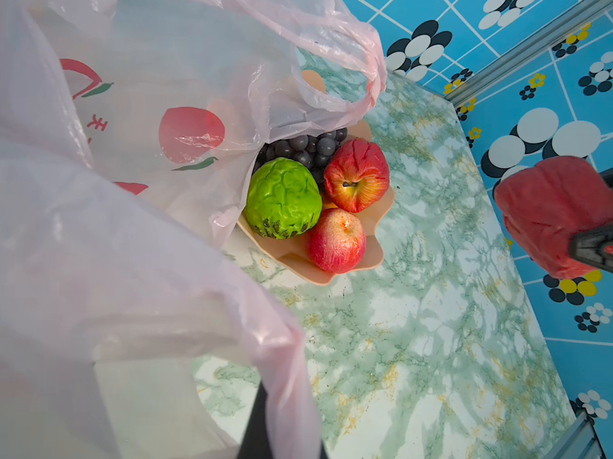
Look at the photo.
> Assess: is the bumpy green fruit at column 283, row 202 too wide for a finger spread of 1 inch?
Yes.
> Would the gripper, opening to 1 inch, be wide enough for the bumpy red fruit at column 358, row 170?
No.
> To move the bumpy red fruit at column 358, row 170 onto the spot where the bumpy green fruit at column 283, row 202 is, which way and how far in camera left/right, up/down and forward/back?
2.9 inches left, 1.1 inches down, 1.4 inches back.
